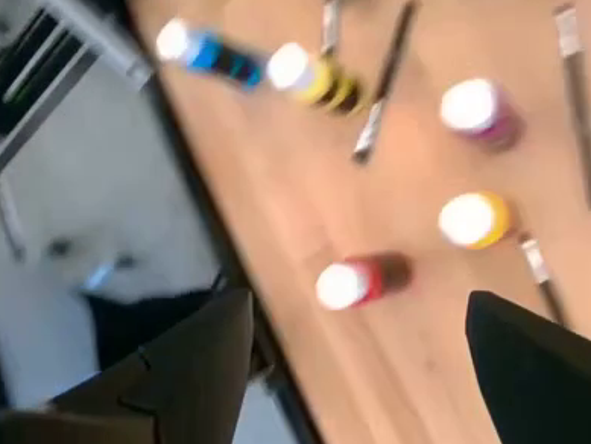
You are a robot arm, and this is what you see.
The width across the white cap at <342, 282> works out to 33 mm.
